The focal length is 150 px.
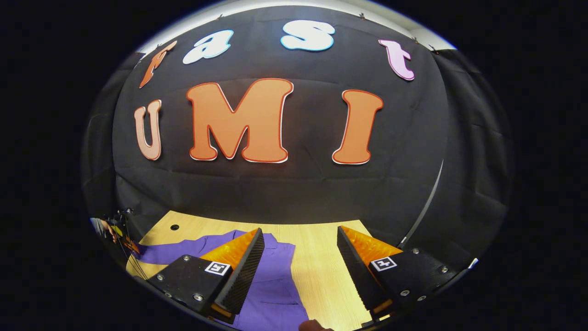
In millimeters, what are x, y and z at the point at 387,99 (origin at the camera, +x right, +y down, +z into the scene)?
(340, -292, 407)

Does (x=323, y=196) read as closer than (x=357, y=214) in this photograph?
Yes

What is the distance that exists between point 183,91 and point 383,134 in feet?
2.499

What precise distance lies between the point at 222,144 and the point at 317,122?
0.319m

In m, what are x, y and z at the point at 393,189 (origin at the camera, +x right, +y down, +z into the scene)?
(0.475, 0.106, 0.593)

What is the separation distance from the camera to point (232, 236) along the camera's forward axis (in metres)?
0.553

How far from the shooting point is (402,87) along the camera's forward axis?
0.378 metres

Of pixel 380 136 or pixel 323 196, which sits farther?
pixel 323 196

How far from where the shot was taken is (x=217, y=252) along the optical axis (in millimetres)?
89

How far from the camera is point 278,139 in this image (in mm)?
452

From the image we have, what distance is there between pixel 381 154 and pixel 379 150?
0.025m

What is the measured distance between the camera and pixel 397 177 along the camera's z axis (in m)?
0.565

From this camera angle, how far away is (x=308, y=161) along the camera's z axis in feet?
1.654

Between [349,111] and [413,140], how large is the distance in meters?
0.357

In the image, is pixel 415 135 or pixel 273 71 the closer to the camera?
pixel 273 71

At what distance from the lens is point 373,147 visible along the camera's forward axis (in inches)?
19.52

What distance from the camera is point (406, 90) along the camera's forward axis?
0.383 metres
